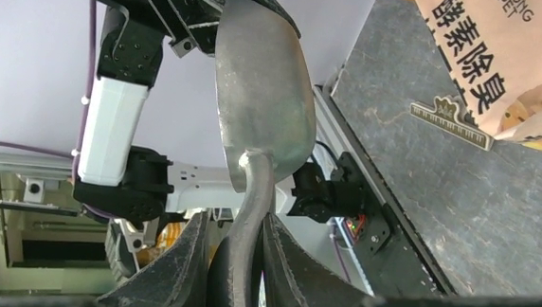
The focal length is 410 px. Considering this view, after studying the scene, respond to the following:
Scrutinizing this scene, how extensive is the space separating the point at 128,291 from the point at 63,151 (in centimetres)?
91.7

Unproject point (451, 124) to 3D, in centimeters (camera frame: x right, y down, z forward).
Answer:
(23.8, -3.8, 56.0)

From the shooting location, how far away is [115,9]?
0.358 m

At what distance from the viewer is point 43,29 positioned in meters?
0.711

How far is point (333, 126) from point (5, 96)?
651mm

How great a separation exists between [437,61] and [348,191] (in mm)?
244

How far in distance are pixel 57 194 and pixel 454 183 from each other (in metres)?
0.829

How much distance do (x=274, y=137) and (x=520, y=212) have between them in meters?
0.407

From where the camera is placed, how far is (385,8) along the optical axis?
2.394 ft

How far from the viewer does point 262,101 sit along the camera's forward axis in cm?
16.9

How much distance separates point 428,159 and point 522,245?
0.175 metres

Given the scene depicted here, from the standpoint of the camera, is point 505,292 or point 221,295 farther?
point 505,292

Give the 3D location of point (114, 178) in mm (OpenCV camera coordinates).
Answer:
(-202, 32, 511)

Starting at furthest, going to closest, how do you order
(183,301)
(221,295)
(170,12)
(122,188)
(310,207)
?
(310,207), (122,188), (170,12), (221,295), (183,301)

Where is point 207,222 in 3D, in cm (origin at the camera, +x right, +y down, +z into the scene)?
(-2.1, 2.2, 13.0)

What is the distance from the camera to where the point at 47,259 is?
462.4 cm

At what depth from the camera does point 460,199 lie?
534 millimetres

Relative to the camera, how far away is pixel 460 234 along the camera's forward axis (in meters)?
0.527

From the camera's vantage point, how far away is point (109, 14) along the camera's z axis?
1.207 ft

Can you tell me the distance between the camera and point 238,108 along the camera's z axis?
167 mm

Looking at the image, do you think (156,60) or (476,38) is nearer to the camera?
(476,38)

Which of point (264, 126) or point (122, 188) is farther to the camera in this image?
point (122, 188)

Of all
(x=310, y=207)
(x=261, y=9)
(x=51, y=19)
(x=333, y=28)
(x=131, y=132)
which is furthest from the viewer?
(x=333, y=28)
